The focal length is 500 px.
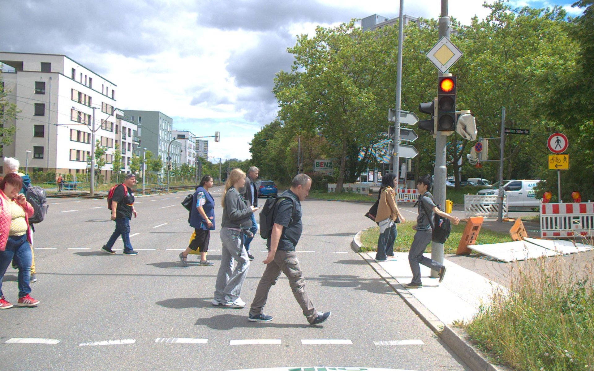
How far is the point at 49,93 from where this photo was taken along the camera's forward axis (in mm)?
69982

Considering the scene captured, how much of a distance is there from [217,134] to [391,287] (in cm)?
4711

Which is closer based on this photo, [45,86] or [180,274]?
[180,274]

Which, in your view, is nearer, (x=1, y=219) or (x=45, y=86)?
(x=1, y=219)

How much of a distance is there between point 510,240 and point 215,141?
140 feet

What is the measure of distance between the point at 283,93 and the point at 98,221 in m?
24.9

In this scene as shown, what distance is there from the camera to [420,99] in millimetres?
47103

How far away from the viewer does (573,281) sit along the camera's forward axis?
4.51 metres

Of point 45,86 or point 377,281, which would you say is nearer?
point 377,281

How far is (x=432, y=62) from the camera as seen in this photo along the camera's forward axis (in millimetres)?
7762

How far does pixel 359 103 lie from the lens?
39302 mm

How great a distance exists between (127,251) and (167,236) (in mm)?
3162

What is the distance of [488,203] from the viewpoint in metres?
20.7

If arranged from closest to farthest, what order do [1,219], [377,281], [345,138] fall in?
[1,219], [377,281], [345,138]

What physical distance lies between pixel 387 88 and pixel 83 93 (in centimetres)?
5507

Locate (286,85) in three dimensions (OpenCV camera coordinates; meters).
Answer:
(-1.40, -8.09, 43.87)

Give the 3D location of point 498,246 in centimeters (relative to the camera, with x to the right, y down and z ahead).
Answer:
(432, 133, 1094)

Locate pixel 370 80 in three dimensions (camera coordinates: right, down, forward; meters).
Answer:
(6.46, -9.15, 47.01)

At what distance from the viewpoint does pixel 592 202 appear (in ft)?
57.3

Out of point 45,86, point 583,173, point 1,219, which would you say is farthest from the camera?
point 45,86

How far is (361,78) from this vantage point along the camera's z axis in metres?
44.8

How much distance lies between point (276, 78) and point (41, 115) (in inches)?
1673

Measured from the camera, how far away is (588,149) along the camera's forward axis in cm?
1992
